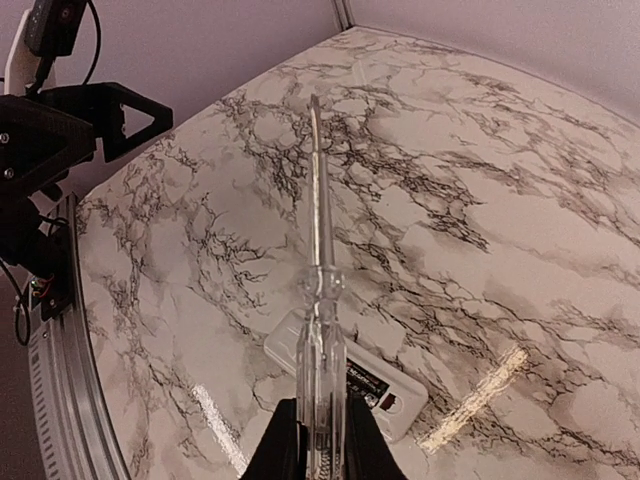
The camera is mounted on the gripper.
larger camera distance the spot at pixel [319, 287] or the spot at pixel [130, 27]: The spot at pixel [130, 27]
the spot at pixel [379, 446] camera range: 6.6 centimeters
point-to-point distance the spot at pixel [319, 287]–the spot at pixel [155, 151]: 56.7 centimeters
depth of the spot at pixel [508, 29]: 42.0 centimeters
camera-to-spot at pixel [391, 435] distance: 20.2 centimeters
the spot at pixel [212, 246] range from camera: 37.3 centimeters
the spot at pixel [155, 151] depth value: 56.1 centimeters
